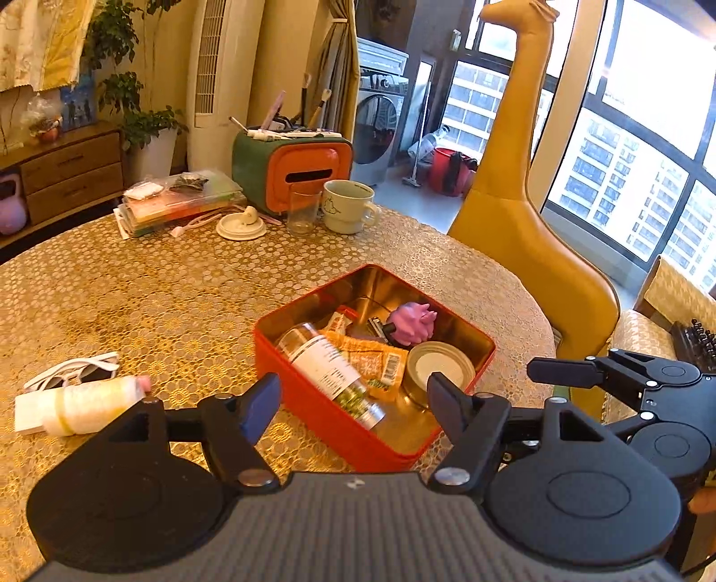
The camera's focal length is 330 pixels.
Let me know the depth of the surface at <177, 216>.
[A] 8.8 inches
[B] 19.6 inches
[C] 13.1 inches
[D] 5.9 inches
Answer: B
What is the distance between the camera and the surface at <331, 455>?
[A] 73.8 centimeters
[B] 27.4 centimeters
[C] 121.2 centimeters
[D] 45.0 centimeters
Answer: B
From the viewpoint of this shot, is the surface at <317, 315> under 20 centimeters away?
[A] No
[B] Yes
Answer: A
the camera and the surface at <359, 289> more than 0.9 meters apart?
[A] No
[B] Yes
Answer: A
